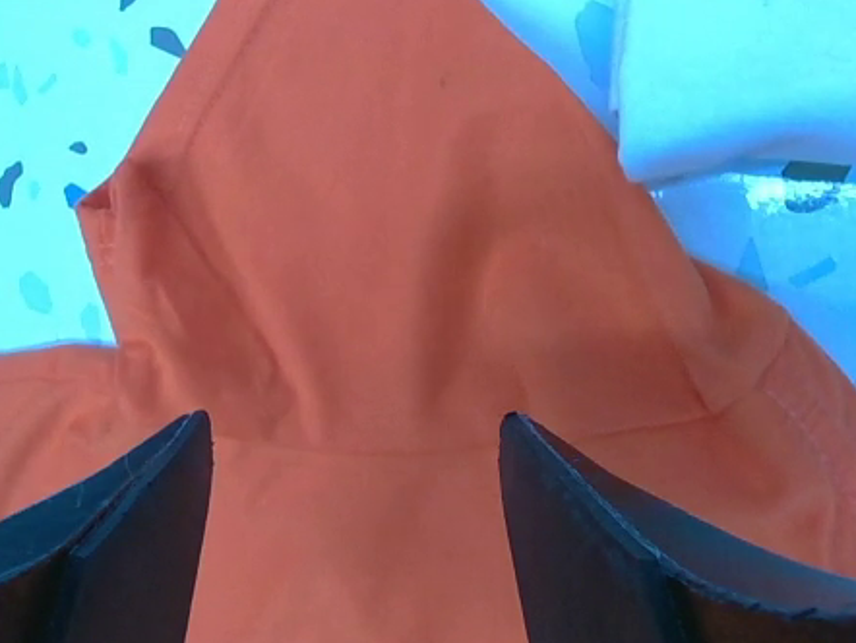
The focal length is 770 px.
**Question:** Distance of the cloth @ column 368, row 237 from the lens?
Options: 50cm | 11cm | 108cm | 23cm
**Answer:** 23cm

